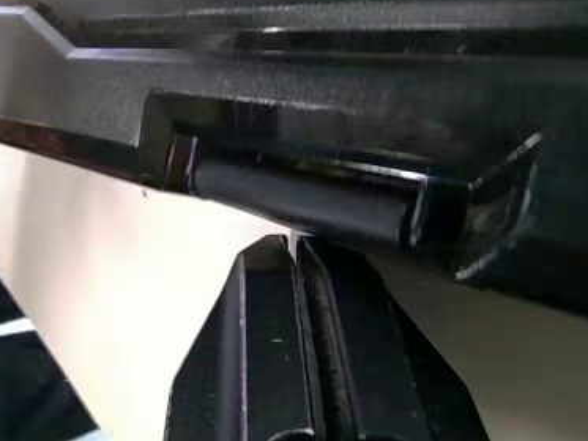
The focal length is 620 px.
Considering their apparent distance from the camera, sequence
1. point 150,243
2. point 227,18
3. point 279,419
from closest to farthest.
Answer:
point 279,419 < point 227,18 < point 150,243

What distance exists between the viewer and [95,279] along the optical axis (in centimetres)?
13.9

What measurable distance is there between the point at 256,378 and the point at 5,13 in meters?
0.099

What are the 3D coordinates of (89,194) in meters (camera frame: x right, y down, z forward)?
(-0.049, -0.006, 0.143)

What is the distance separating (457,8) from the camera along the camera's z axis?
0.063 metres

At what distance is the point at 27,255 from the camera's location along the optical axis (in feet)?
0.528

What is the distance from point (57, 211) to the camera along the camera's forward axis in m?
0.152

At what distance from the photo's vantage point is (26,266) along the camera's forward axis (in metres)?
0.161

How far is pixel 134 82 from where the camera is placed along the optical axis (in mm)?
89

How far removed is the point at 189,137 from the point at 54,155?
0.122 feet

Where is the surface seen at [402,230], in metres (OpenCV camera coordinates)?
(0.011, 0.001, 0.065)

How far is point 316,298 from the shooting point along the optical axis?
0.073 m

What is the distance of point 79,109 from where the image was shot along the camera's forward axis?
9.8 cm

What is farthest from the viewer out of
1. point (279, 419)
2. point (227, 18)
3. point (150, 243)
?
point (150, 243)

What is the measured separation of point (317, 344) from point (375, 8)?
1.44 inches

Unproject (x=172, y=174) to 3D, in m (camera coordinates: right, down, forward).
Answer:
(-0.017, -0.006, 0.083)

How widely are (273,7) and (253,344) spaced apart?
41 mm

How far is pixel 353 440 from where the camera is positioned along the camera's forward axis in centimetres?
5.9

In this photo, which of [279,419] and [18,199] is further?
[18,199]

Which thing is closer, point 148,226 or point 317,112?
point 317,112

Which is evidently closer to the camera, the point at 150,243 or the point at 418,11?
the point at 418,11
